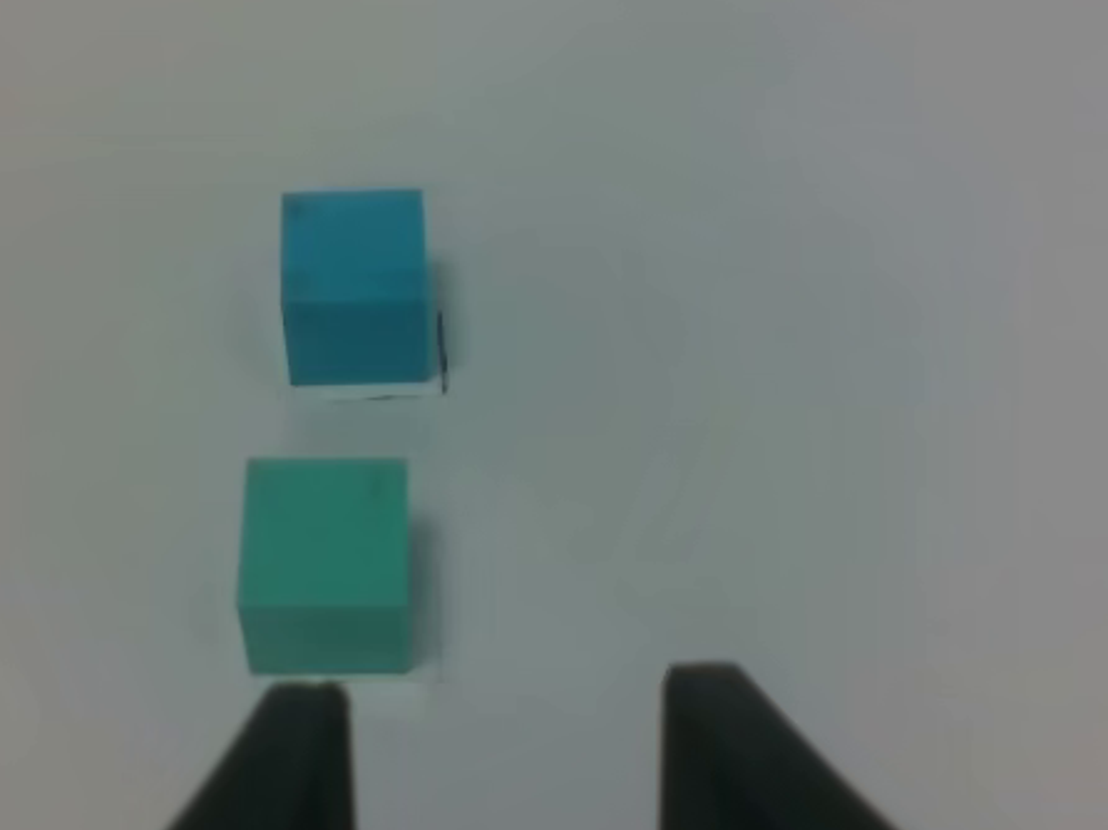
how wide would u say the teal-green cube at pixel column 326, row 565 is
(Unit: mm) Somewhere near 41 millimeters.
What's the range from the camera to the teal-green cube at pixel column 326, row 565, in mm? Somewhere near 360 millimeters.
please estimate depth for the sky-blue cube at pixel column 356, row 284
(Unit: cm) It's about 40.9 centimeters away.
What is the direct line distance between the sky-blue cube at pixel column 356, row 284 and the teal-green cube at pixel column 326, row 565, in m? Straight line: 0.085 meters.
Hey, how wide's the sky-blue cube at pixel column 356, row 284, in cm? I'd estimate 4.1 centimeters.
